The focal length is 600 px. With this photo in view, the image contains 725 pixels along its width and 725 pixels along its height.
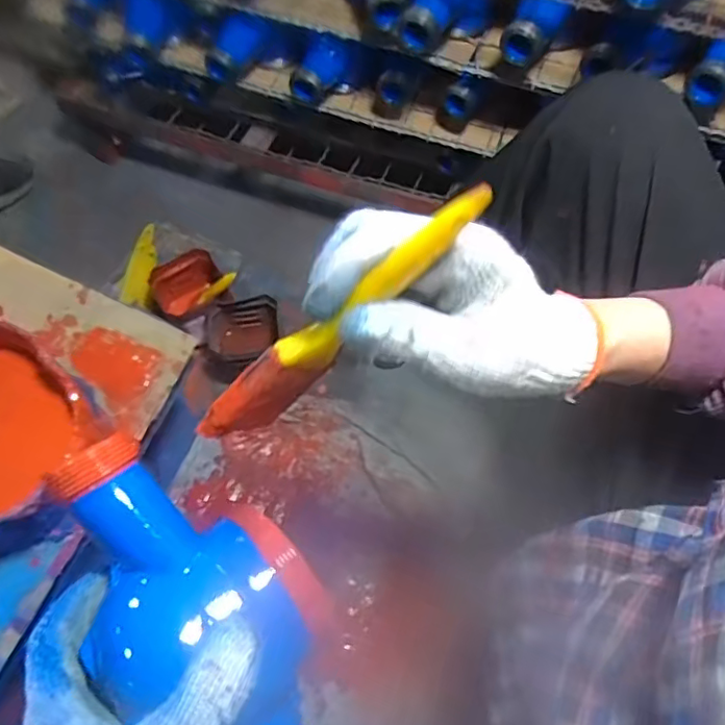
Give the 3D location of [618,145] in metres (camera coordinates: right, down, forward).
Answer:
(0.166, -0.141, 0.390)

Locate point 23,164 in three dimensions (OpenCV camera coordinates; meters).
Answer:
(-0.511, -0.299, 0.903)

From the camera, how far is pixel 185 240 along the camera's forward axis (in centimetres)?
87.1

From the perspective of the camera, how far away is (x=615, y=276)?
411 millimetres

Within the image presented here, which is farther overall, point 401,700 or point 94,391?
point 401,700

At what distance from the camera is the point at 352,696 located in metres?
0.637

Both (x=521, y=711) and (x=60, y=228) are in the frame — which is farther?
(x=60, y=228)

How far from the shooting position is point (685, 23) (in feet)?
1.567

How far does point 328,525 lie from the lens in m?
0.697

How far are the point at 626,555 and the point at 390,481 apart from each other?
0.339 m

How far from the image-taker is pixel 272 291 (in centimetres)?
84.6

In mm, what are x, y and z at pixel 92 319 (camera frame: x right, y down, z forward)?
(-244, -39, 541)

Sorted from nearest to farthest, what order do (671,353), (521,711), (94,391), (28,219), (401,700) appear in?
(671,353) < (521,711) < (94,391) < (401,700) < (28,219)

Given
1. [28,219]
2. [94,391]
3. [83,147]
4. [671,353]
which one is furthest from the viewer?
[83,147]

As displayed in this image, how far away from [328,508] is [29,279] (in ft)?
1.290

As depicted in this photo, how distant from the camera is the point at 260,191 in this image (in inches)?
35.88

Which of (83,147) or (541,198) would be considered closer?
(541,198)

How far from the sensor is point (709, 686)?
0.707ft

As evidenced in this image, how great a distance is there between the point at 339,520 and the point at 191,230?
0.475m

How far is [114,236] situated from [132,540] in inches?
27.90

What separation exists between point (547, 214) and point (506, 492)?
368 mm

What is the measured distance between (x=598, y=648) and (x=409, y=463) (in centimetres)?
38.0

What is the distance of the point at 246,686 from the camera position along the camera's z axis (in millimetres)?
228
